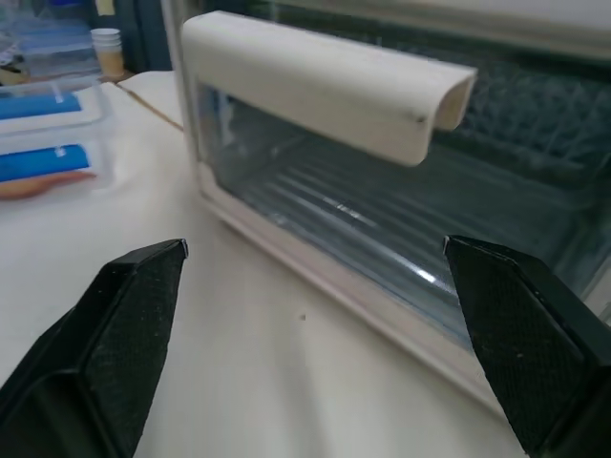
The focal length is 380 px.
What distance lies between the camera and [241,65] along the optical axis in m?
0.152

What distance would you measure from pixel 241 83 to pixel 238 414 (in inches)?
6.37

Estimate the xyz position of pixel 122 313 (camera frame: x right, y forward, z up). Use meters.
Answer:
(-0.031, 0.066, -0.015)

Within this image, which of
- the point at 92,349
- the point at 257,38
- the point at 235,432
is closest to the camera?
the point at 92,349

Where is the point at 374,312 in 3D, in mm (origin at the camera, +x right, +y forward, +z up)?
(40, 203, -46)

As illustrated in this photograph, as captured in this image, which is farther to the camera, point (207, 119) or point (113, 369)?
point (207, 119)

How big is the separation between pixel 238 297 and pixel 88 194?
0.188 meters

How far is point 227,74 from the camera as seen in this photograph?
0.529ft

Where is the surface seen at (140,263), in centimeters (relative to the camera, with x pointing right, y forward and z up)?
(-3.2, 7.6, -0.7)

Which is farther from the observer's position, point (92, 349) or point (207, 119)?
point (207, 119)

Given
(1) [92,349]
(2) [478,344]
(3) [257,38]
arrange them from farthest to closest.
(3) [257,38] > (2) [478,344] > (1) [92,349]

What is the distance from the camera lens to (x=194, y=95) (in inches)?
9.65

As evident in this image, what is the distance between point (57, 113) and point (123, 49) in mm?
573

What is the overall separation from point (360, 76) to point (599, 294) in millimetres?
101

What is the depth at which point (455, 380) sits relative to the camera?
0.582 ft

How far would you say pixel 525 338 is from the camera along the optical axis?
6.8 cm

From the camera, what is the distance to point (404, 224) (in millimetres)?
259

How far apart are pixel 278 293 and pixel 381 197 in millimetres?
105

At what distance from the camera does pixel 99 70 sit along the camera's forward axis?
86.8 cm

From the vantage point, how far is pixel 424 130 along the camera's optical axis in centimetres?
10.7

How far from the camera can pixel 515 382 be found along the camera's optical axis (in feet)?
0.232

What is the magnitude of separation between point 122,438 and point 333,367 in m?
0.166

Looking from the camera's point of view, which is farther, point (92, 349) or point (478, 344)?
point (478, 344)
